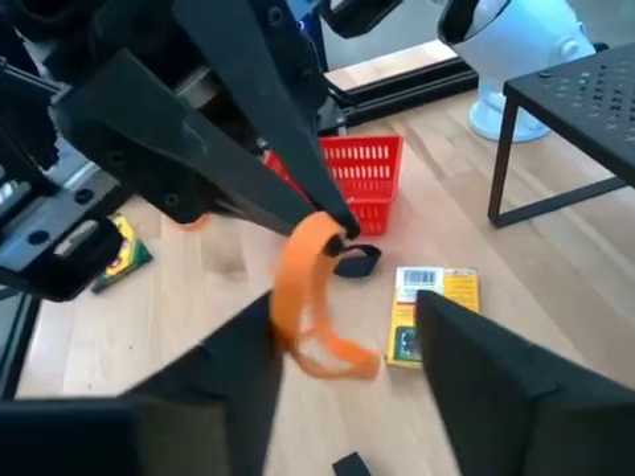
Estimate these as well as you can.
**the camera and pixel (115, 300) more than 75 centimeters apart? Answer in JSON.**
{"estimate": false}

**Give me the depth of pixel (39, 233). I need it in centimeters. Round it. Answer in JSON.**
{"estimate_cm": 14}

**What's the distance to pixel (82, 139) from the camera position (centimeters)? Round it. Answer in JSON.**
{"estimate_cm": 12}

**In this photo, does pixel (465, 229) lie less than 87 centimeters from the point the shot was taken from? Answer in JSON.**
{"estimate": true}

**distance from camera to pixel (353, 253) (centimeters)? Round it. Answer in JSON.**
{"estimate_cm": 43}

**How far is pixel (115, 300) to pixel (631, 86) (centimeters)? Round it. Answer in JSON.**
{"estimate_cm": 49}

